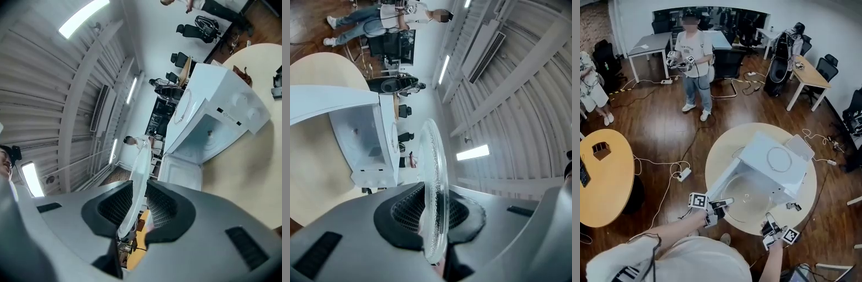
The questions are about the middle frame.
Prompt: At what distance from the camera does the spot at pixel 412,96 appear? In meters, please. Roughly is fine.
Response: 3.79

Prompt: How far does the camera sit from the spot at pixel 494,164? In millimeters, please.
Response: 1928

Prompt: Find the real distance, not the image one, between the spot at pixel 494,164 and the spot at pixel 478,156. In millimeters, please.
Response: 739

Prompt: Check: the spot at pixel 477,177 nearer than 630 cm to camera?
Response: Yes

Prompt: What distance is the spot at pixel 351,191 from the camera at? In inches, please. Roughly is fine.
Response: 13

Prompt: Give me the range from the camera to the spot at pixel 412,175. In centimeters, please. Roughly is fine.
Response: 293

